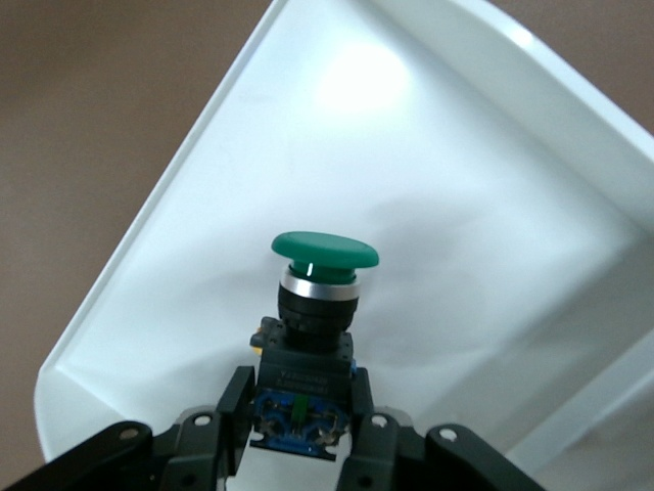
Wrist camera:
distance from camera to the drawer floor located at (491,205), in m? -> approx. 0.215m
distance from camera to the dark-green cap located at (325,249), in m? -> approx. 0.144m
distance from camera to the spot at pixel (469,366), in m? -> approx. 0.237m
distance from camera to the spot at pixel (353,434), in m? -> approx. 0.123m
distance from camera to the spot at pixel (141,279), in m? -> approx. 0.256m
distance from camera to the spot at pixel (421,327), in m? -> approx. 0.236m
